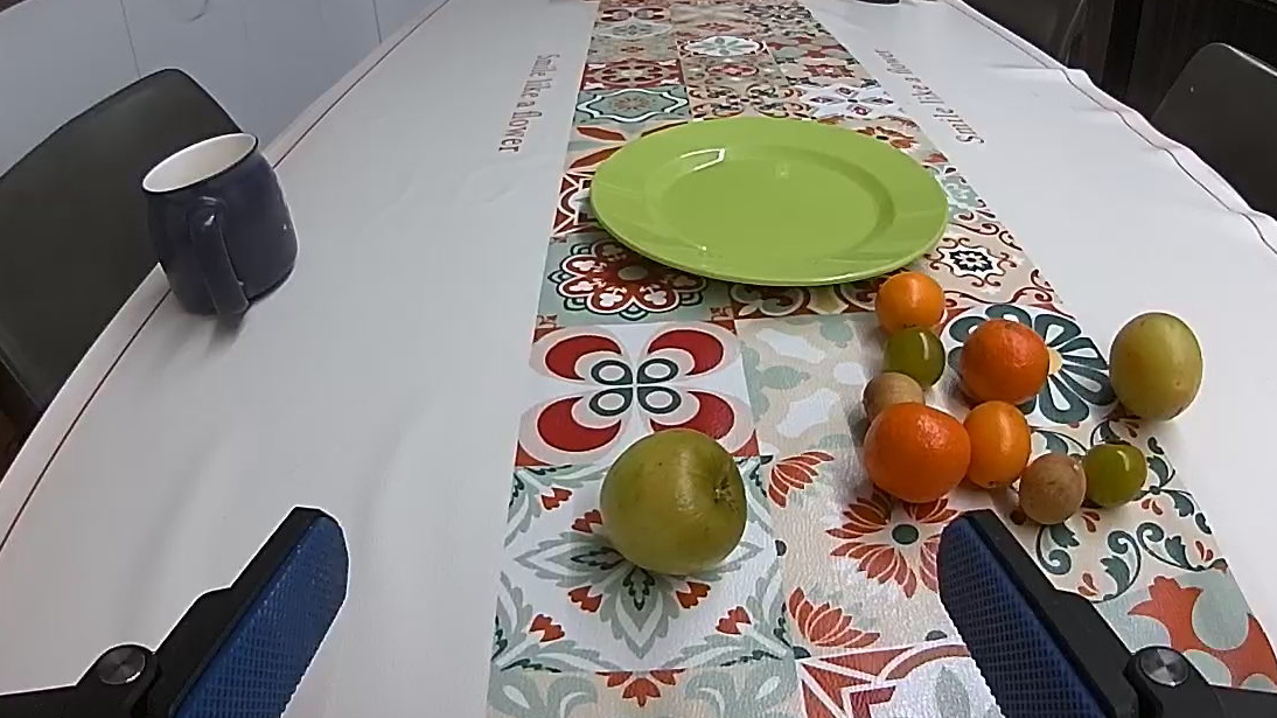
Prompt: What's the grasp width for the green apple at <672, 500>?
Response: 1.9 in

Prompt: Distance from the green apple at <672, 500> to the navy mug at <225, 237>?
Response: 11.9 in

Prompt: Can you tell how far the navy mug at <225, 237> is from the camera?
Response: 14.2 in

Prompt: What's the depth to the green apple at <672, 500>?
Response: 8.6 in

